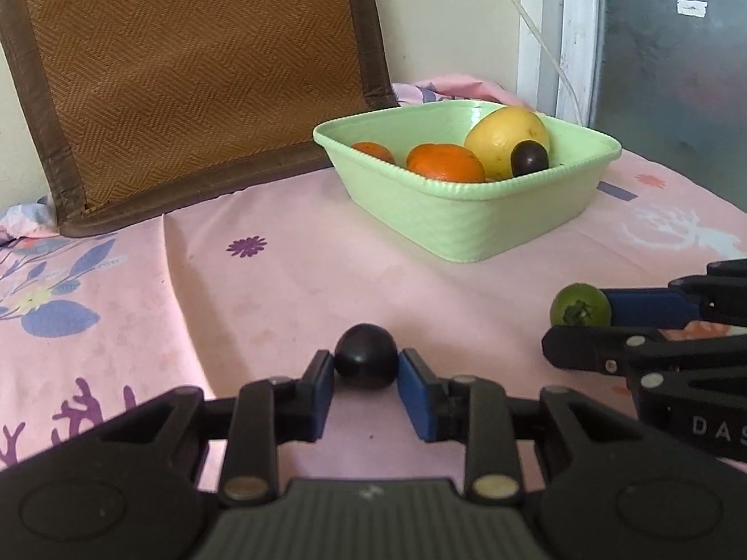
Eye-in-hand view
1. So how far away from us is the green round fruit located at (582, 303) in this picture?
Roughly 6.3 in from the viewpoint.
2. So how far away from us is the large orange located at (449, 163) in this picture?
Roughly 8.1 in from the viewpoint.
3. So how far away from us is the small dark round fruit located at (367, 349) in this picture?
Roughly 5.8 in from the viewpoint.
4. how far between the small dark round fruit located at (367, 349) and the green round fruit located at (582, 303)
I'd say 3.6 in.
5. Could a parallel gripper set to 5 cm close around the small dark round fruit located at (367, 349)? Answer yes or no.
yes
